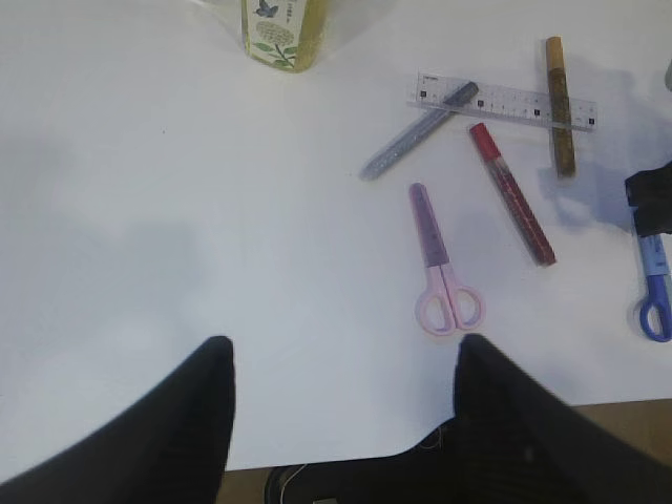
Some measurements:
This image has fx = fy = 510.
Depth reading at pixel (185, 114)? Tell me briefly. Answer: Depth: 40.7 cm.
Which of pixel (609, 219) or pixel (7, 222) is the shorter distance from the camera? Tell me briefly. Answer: Pixel (7, 222) is closer to the camera.
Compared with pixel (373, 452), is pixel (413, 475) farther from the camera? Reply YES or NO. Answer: YES
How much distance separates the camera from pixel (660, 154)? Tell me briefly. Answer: Its depth is about 46.1 cm.
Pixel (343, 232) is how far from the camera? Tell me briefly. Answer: About 40.5 cm from the camera.
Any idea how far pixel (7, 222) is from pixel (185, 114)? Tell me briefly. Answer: I'd say 14.8 cm.
